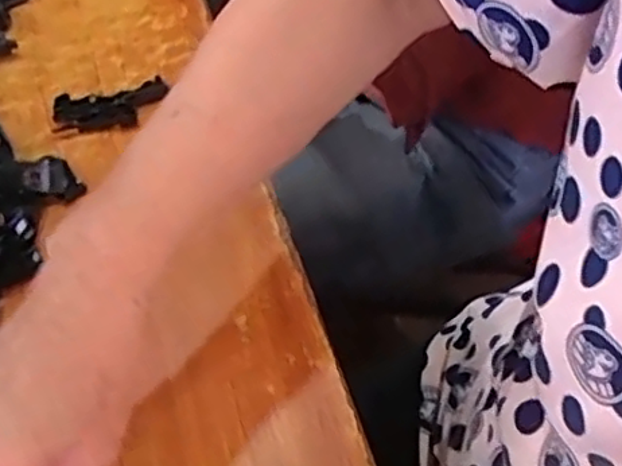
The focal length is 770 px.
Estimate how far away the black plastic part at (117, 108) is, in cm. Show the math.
Edges: (52, 113), (168, 91)
True span ≈ 7.9 cm
Span in pixels = √((168 - 52)² + (113 - 91)²) = 118 px
Distance from the camera = focal length · true span / span in pixels = 770 · 7.9 / 118 = 51.6 cm
